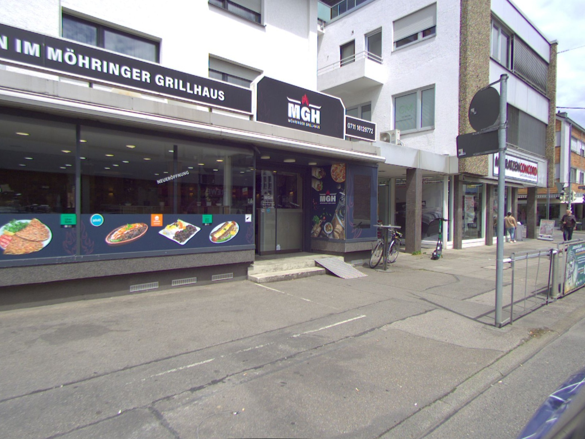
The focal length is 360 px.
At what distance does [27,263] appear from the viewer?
188 inches

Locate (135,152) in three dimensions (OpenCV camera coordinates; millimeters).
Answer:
(-3582, -1472, 8059)

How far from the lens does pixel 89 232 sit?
531 centimetres

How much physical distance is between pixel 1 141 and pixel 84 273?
143 inches

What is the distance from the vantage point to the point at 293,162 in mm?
9550

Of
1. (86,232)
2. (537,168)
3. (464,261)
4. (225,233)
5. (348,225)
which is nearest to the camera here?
(86,232)

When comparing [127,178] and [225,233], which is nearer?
[225,233]

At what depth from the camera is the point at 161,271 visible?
6191 millimetres

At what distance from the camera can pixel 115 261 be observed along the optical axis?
555 cm

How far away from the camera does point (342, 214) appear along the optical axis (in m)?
9.44

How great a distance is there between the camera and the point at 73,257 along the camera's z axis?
514cm

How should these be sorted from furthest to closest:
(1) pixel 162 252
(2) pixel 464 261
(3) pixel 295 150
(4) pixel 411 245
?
(4) pixel 411 245 → (2) pixel 464 261 → (3) pixel 295 150 → (1) pixel 162 252

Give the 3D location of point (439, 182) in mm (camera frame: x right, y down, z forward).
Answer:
(5859, -1427, 14928)

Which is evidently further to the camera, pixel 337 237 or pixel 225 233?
pixel 337 237

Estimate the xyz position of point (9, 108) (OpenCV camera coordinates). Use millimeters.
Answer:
(-3755, -1415, 4579)

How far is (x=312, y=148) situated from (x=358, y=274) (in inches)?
114

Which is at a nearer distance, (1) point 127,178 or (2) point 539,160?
(1) point 127,178

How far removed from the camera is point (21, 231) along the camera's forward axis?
4.74 m

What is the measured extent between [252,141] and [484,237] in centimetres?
1364

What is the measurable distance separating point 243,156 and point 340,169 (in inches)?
102

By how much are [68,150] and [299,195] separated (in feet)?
19.1

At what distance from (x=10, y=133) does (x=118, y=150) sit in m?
2.13

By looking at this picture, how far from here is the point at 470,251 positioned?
1346 centimetres
